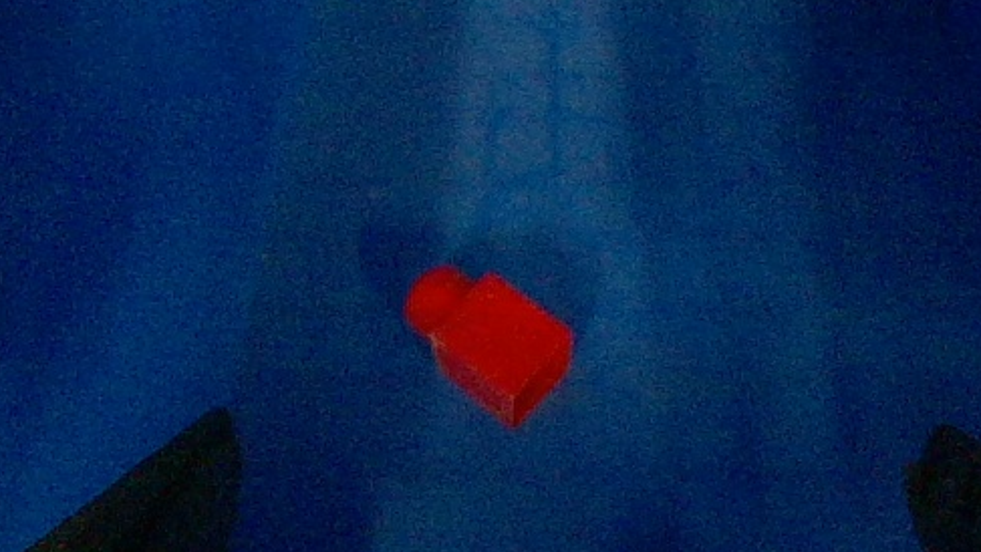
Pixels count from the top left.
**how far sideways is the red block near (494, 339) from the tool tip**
Left: 15 mm.

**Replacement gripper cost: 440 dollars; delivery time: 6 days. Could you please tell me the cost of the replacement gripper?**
The replacement gripper costs 440 dollars.

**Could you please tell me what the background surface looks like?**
It is a dim blue surface with lighter and darker streaks across it.

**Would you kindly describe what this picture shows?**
A red block with a rounded knob at one end sits on a dim blue surface, with dark gripper tips visible at the lower left and lower right.

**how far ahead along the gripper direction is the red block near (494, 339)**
141 mm.

